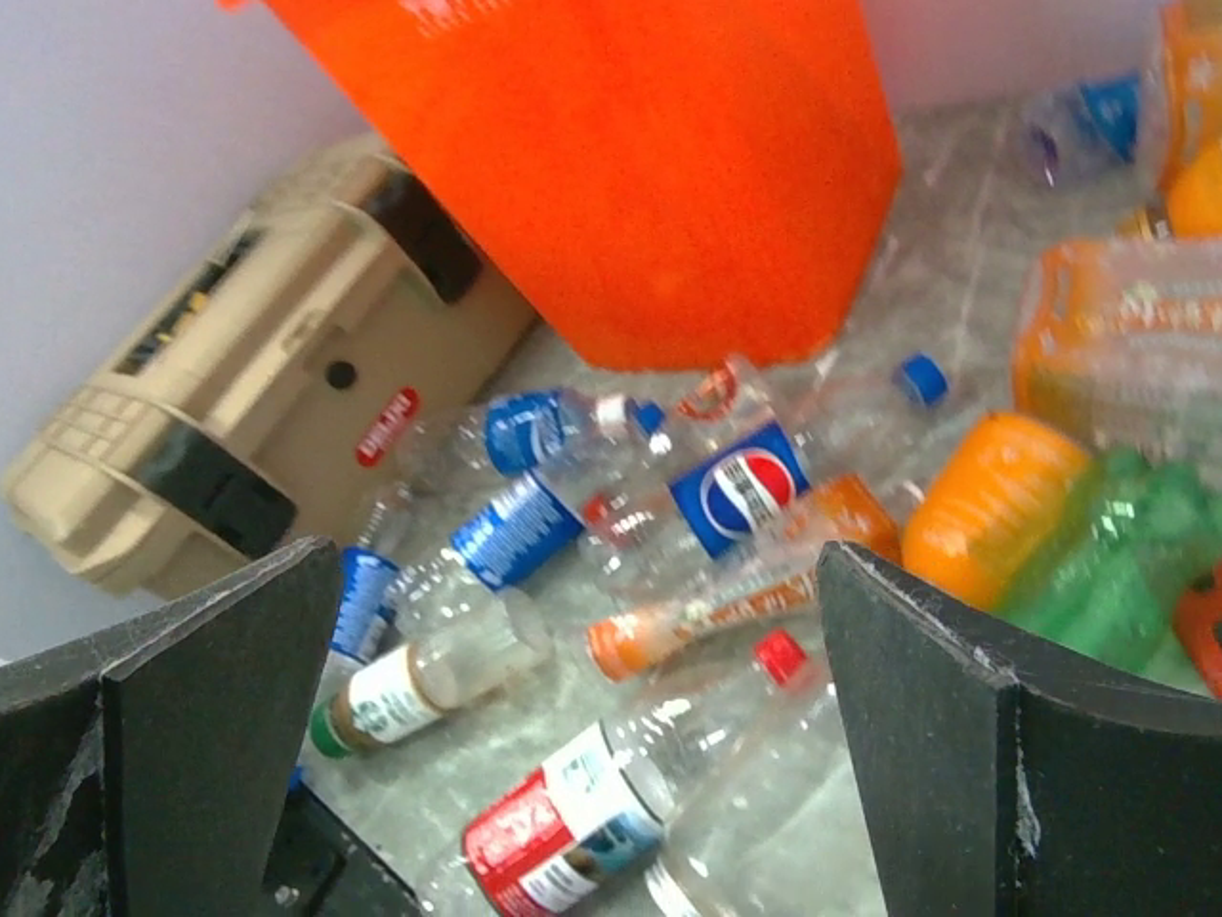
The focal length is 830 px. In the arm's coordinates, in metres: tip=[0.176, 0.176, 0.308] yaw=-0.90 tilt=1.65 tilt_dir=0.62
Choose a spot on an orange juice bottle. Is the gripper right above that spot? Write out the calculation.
Orange juice bottle: at (1188, 354)
Going straight down, the gripper lands: below the image
Gap right in the image ≈ 0.179 m
Gap up in the image ≈ 0.217 m
Image right, in the arm's axes = (cos(yaw), sin(yaw)) = (cos(-0.90), sin(-0.90)) = (0.622, -0.783)
Image up, in the arm's axes = (-sin(yaw), cos(yaw)) = (0.783, 0.622)
Move = gap right × image right + gap up × image up = 0.179 × (0.622, -0.783) + 0.217 × (0.783, 0.622) = (0.281, -0.005) m
Target = tip + move = (0.176, 0.176) + (0.281, -0.005) = (0.457, 0.171) m
Distance to move = √(0.281² + (-0.005)²) = 0.281 m
Lined up (within 0.02 m)? 0.281 ≥ 0.02, so no
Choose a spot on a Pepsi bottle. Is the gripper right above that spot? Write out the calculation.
Pepsi bottle: at (682, 520)
Going straight down, the gripper lands: below the image
Gap right in the image ≈ -0.086 m
Gap up in the image ≈ 0.223 m
Image right, in the arm's axes = (cos(yaw), sin(yaw)) = (cos(-0.90), sin(-0.90)) = (0.622, -0.783)
Image up, in the arm's axes = (-sin(yaw), cos(yaw)) = (0.783, 0.622)
Move = gap right × image right + gap up × image up = -0.086 × (0.622, -0.783) + 0.223 × (0.783, 0.622) = (0.121, 0.206) m
Target = tip + move = (0.176, 0.176) + (0.121, 0.206) = (0.297, 0.382) m
Distance to move = √(0.121² + 0.206²) = 0.239 m
Lined up (within 0.02 m)? 0.239 ≥ 0.02, so no
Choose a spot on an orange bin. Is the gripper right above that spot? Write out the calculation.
Orange bin: at (648, 144)
Going straight down, the gripper lands: below the image
Gap right in the image ≈ -0.020 m
Gap up in the image ≈ 0.358 m
Image right, in the arm's axes = (cos(yaw), sin(yaw)) = (cos(-0.90), sin(-0.90)) = (0.622, -0.783)
Image up, in the arm's axes = (-sin(yaw), cos(yaw)) = (0.783, 0.622)
Move = gap right × image right + gap up × image up = -0.020 × (0.622, -0.783) + 0.358 × (0.783, 0.622) = (0.268, 0.238) m
Target = tip + move = (0.176, 0.176) + (0.268, 0.238) = (0.444, 0.414) m
Distance to move = √(0.268² + 0.238²) = 0.358 m
Lined up (within 0.02 m)? 0.358 ≥ 0.02, so no
